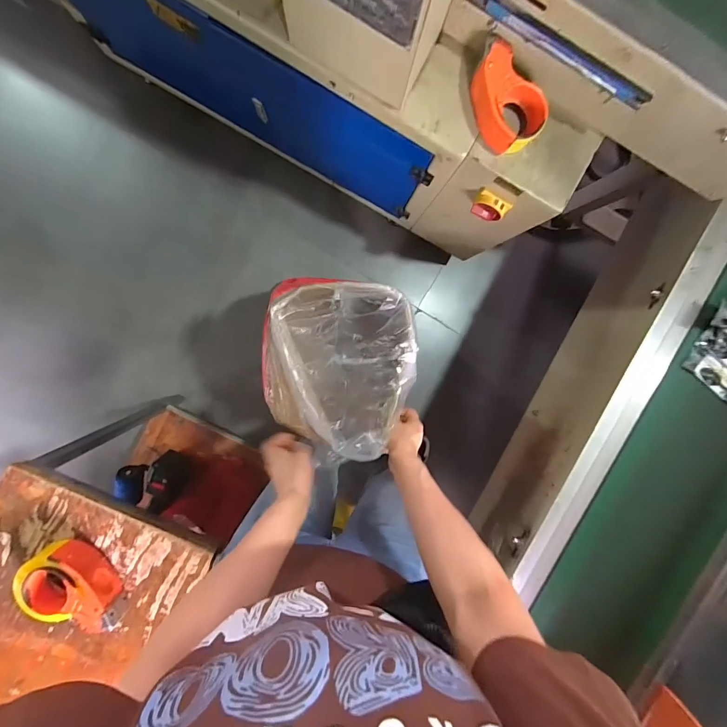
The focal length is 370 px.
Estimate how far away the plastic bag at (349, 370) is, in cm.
53.9
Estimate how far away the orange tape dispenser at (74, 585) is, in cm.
61.4
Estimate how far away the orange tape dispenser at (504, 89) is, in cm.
58.9
